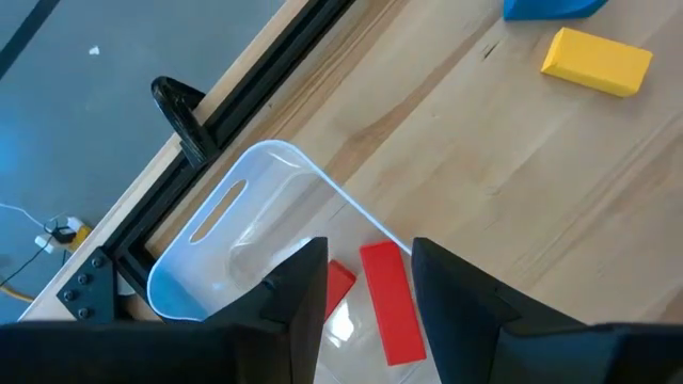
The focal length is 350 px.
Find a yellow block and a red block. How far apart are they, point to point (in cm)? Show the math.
Yellow block: pixel (589, 60), depth ≈ 23.9 cm
Red block: pixel (380, 255), depth ≈ 25.9 cm
Gap across the image ≈ 20.1 cm
Depth gap = 25.9 - 23.9 = 2.0 cm
Distance = sqrt(gap across the image^2 + depth gap^2) = sqrt(20.1^2 + 2.0^2) = 20.2 cm
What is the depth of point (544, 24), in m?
0.257
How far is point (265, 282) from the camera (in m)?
0.074
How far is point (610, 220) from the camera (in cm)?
25.1
